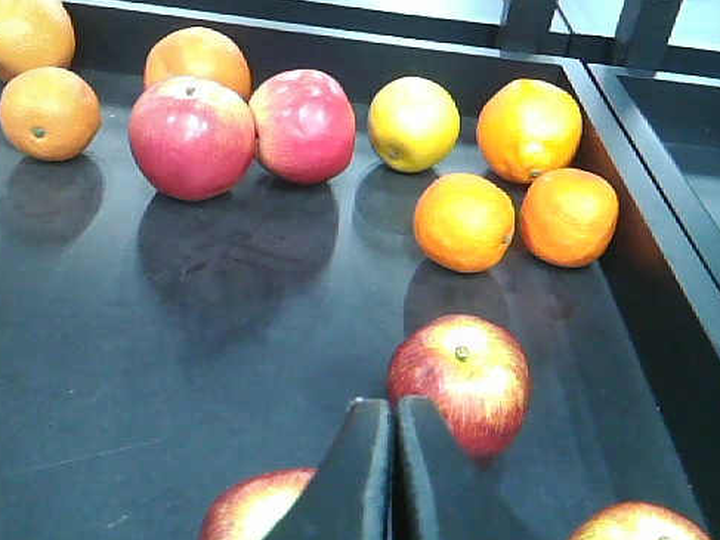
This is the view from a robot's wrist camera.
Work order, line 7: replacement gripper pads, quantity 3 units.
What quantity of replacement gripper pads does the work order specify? The work order specifies 3 units.
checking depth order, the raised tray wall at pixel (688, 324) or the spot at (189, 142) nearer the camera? raised tray wall at pixel (688, 324)
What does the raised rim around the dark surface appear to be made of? Painted metal or plastic
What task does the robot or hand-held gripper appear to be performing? The gripper appears to be positioned to pick up fruit.
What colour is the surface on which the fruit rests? Dark grey or black
